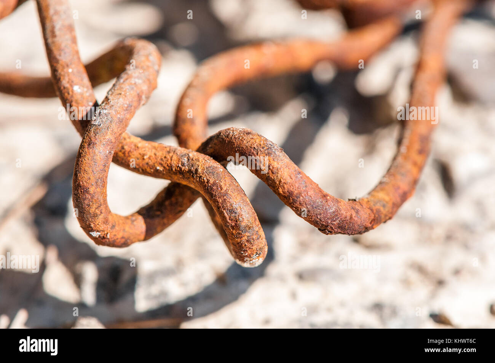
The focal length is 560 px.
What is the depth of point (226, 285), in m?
0.13
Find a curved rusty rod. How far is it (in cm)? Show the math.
Pixel: (270, 66)
Edge pixels: (177, 107), (399, 20)
Span in pixels = sqrt((399 - 177)^2 + (107 - 20)^2) = 238 px
Actual span: about 6.0 cm
Distance from the camera = focal length * actual span / span in pixels = 560 * 6.0 / 238 = 14.1 cm
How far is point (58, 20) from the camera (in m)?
0.11
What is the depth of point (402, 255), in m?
0.13
